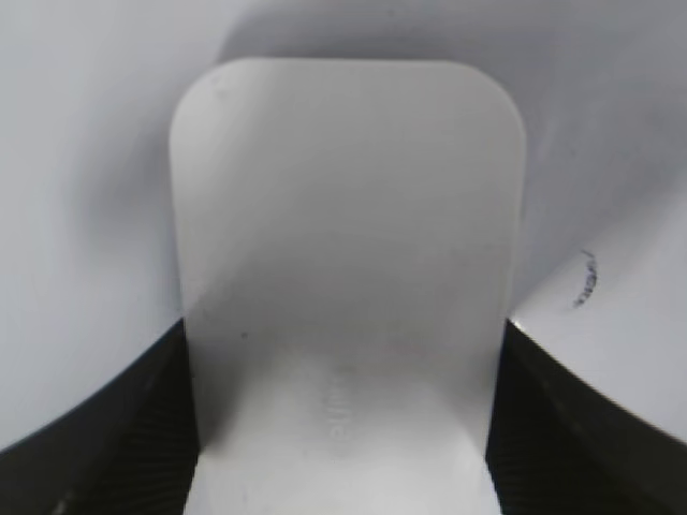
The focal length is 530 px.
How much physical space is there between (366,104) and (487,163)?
2.3 centimetres

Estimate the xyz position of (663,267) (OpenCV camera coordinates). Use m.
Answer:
(0.083, 0.008, 0.138)

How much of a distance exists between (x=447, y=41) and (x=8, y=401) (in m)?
0.159

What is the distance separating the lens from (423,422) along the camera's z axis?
0.106 metres

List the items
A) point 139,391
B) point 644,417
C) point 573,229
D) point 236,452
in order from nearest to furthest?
point 139,391, point 236,452, point 573,229, point 644,417

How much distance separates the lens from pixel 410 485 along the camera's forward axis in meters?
0.112

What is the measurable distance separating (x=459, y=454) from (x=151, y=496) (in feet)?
0.197

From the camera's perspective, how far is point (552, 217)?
13.3cm

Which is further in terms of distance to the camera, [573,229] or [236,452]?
[573,229]

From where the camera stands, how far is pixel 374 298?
96mm

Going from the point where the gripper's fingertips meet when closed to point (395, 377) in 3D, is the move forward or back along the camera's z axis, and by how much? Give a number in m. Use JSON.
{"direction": "back", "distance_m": 0.020}

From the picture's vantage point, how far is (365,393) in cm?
10.3

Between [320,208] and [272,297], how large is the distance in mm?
19

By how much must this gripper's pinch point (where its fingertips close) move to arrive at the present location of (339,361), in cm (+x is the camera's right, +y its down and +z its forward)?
(0.0, -0.2, -2.1)

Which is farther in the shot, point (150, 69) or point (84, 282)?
point (84, 282)

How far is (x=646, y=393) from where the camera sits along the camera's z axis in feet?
0.506

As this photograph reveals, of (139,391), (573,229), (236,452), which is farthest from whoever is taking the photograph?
(573,229)

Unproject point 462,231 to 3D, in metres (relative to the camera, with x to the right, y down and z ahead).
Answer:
(0.021, -0.001, 0.093)

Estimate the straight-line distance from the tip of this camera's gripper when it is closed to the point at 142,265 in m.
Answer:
0.058

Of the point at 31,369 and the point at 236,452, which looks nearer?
the point at 236,452

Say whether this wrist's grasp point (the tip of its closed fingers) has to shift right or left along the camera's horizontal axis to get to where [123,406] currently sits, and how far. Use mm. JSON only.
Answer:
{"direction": "left", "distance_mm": 33}

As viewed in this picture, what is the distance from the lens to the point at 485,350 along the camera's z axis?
0.101 metres

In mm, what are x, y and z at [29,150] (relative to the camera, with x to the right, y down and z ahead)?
(-75, -21, 127)

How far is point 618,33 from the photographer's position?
116mm

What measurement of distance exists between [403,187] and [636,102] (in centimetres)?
6.9

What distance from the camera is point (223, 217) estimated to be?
9.1 centimetres

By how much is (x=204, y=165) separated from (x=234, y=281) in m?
0.021
